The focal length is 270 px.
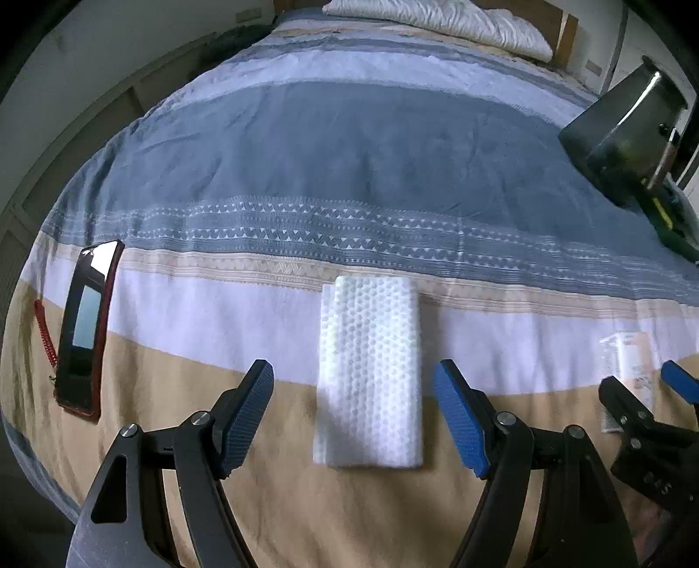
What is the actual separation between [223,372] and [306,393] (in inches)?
1.99

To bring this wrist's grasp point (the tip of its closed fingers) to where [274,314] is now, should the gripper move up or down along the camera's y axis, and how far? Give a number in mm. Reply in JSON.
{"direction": "up", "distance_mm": 24}

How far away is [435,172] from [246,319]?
18.7 centimetres

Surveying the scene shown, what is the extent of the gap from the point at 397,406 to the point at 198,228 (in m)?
0.186

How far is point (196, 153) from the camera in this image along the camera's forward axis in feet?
0.758

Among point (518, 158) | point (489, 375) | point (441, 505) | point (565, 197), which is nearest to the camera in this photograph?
point (441, 505)

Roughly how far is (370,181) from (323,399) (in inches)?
6.30

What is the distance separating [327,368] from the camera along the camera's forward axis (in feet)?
0.436

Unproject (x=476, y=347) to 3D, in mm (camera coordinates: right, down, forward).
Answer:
(72, 31, 145)

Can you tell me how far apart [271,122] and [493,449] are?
33.3 cm

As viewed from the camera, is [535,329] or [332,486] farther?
[535,329]

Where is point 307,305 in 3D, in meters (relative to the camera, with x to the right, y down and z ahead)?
(-0.027, 0.006, 0.155)

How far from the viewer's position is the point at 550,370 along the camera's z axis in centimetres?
13.4

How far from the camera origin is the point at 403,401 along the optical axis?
0.405ft

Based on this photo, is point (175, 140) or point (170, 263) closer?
point (170, 263)

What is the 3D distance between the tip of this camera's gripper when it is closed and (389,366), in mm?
18

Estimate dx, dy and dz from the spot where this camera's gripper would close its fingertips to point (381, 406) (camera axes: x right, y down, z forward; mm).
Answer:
(13, 20, -7)

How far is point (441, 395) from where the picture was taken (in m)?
0.103

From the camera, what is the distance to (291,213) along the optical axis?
18.2cm

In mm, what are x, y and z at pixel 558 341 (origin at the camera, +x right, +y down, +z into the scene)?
(136, 31, 140)

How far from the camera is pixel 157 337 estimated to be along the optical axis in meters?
0.145

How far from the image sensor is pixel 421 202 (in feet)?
0.621

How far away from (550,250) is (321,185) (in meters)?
0.189

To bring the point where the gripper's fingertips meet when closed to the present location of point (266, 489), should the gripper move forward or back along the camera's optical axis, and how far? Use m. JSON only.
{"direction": "back", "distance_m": 0.020}

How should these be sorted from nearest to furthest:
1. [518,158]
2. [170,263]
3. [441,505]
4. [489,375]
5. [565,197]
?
[441,505]
[489,375]
[170,263]
[565,197]
[518,158]

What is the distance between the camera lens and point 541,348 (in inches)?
5.54

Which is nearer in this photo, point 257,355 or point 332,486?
point 332,486
